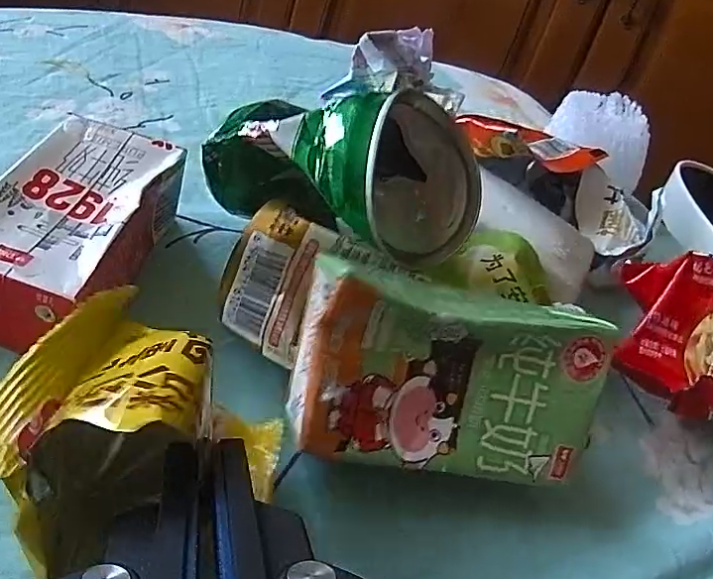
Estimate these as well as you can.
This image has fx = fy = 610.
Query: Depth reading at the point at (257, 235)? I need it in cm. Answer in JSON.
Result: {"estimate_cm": 17.1}
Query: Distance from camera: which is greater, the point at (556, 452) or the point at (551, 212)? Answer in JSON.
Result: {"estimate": "point at (551, 212)"}
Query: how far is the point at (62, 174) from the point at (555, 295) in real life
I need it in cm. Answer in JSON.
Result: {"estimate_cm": 17.9}
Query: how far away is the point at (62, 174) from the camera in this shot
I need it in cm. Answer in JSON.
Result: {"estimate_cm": 17.8}
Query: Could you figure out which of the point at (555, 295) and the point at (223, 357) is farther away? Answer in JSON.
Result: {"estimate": "point at (555, 295)"}
